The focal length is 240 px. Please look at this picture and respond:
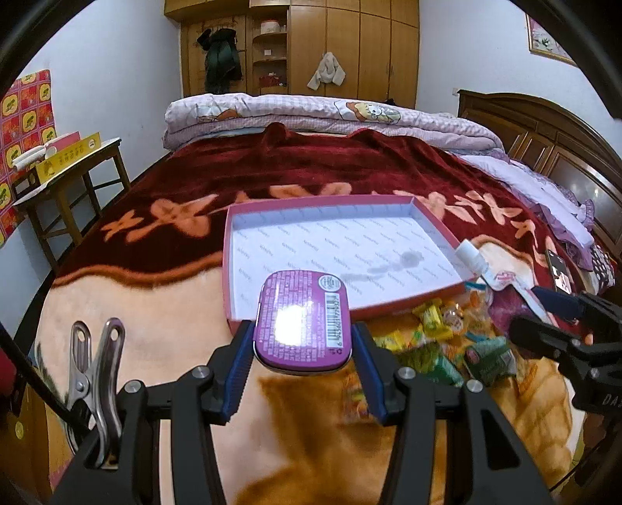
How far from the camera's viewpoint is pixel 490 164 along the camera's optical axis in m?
0.652

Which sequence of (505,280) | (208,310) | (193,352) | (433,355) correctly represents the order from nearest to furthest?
1. (505,280)
2. (433,355)
3. (193,352)
4. (208,310)

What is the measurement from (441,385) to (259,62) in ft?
11.115

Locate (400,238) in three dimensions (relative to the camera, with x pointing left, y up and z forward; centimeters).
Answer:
(-13.7, 3.7, 30.5)

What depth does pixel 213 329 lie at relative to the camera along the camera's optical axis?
0.665 ft

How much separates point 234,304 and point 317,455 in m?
0.153

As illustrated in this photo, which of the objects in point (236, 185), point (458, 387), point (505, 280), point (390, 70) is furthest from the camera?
point (390, 70)

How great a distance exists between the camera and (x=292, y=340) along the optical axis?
0.348 ft

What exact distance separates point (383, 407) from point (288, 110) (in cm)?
108.5

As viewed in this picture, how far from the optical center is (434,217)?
30.0 cm

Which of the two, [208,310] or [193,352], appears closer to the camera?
[193,352]

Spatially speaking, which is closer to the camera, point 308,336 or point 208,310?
point 308,336

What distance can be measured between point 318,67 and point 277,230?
273.7 centimetres

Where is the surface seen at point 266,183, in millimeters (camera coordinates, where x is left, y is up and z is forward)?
(62, 147, 407)

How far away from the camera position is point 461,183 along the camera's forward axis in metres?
0.505

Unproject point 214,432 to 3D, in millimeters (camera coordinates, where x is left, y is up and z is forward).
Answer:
(65, -125, 138)

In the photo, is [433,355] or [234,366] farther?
[433,355]

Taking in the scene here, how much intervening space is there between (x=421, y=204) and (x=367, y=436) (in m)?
0.315

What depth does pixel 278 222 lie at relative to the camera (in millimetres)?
315

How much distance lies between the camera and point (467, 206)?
0.398 m

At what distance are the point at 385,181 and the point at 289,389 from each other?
45.1 cm

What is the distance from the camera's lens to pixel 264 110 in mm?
862

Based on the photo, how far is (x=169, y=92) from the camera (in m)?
1.998
